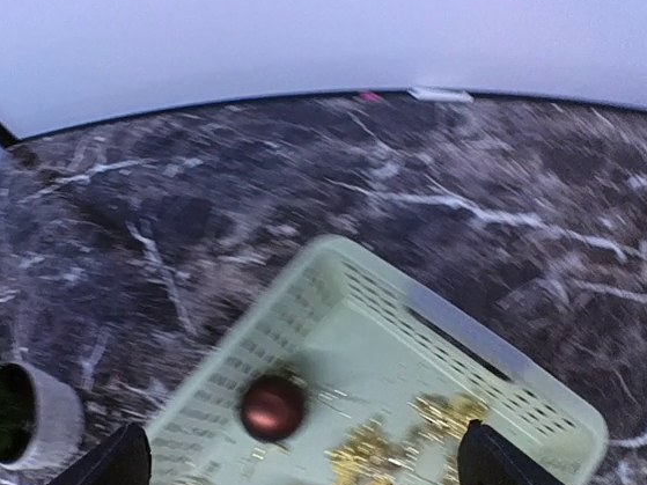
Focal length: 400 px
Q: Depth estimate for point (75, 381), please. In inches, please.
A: Depth: 12.9 inches.
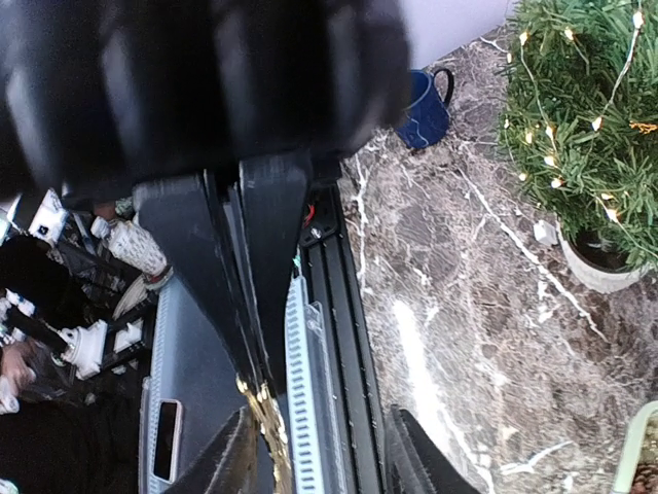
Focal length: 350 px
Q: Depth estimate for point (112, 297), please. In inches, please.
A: Depth: 114.9 inches.
